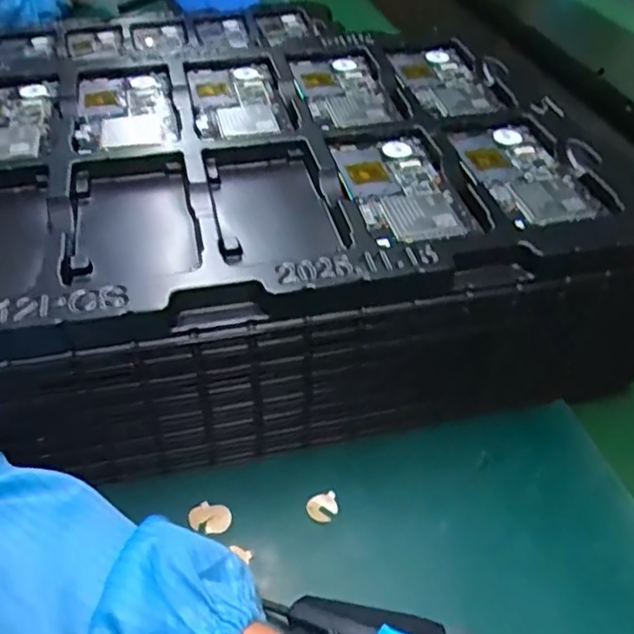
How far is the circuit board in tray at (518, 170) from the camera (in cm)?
43.1
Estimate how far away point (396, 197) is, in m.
0.41
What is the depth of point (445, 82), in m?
0.53
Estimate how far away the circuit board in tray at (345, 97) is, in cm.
51.4
